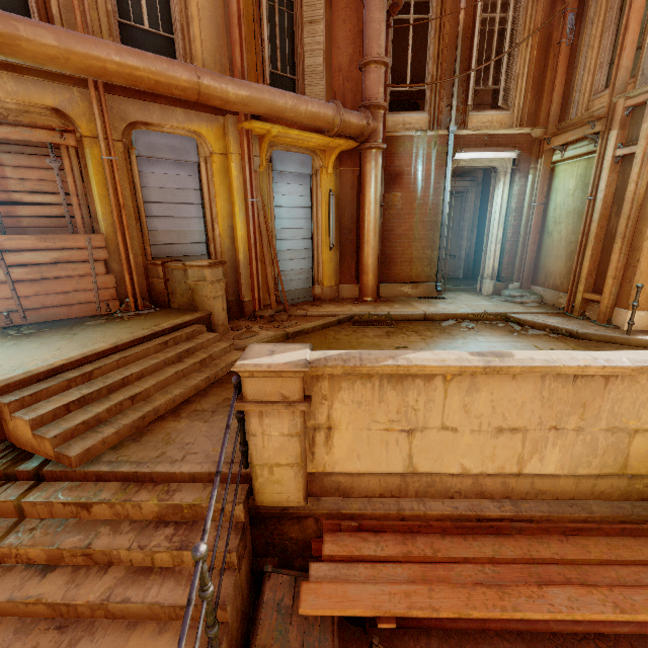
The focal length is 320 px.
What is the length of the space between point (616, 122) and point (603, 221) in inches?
74.8

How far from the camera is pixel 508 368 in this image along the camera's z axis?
274 centimetres

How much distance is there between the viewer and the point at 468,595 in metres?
2.54

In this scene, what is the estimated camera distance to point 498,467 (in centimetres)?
305

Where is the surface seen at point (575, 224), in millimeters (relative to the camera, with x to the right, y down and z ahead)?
(6213, -2463, 8000)

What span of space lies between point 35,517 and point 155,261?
15.5 ft

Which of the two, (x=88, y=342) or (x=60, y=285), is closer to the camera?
(x=88, y=342)

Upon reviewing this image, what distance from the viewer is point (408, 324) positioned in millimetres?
7820

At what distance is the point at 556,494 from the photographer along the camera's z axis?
3111mm

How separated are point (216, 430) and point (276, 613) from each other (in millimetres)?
1814

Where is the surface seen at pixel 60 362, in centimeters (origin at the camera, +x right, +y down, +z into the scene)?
(-326, 48, 401)

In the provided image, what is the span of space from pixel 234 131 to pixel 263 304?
12.5ft

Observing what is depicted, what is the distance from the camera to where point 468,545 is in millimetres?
2949

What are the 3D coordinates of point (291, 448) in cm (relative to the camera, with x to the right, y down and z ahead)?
(-30, 112, 293)

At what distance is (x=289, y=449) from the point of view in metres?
2.94

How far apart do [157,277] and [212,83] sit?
3718 millimetres

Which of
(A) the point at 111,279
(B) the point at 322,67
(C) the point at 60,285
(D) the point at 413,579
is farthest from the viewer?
(B) the point at 322,67

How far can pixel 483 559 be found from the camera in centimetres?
285

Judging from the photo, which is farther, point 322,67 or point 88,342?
point 322,67

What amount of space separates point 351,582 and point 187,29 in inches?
359

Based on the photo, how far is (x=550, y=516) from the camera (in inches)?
120

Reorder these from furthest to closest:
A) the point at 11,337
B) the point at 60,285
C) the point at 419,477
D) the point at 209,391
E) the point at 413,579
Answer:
1. the point at 60,285
2. the point at 11,337
3. the point at 209,391
4. the point at 419,477
5. the point at 413,579
